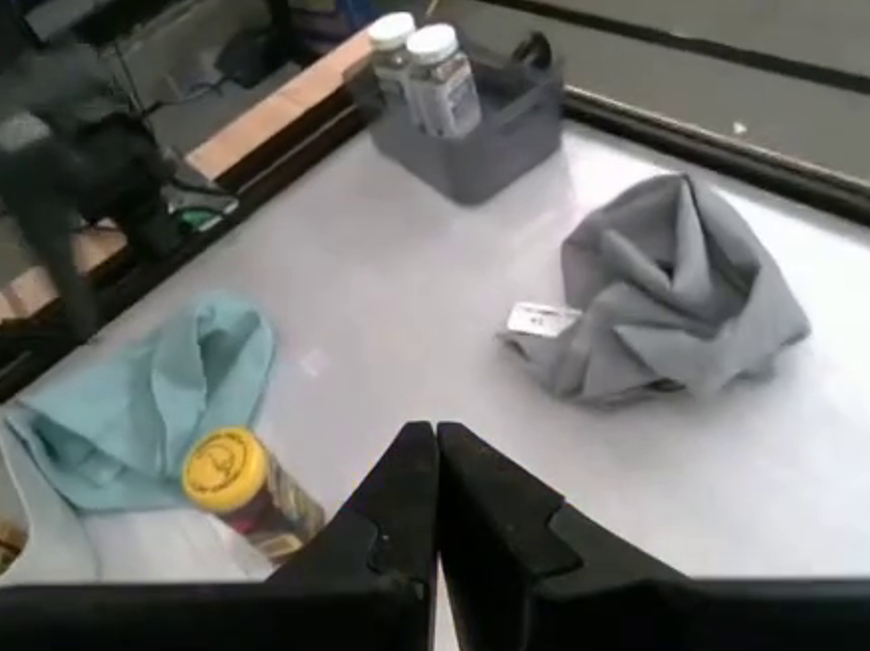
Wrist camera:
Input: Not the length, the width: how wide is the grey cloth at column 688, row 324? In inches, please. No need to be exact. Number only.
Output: 6
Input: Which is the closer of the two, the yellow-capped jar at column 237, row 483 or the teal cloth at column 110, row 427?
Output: yellow-capped jar
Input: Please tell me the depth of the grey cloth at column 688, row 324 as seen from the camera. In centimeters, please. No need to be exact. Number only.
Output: 40
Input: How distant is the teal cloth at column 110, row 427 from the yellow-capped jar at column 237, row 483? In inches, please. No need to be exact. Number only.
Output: 9
